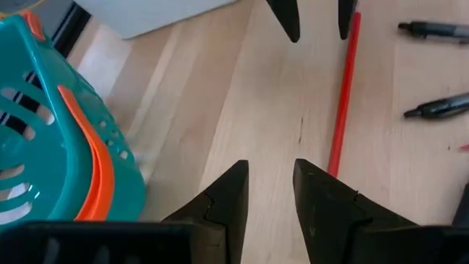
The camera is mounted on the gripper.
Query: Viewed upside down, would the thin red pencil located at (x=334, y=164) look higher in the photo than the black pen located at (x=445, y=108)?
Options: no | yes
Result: yes
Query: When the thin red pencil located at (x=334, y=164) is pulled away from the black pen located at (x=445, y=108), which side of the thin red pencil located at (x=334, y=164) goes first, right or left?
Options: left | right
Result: left
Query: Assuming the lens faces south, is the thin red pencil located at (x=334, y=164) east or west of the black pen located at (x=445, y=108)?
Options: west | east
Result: east
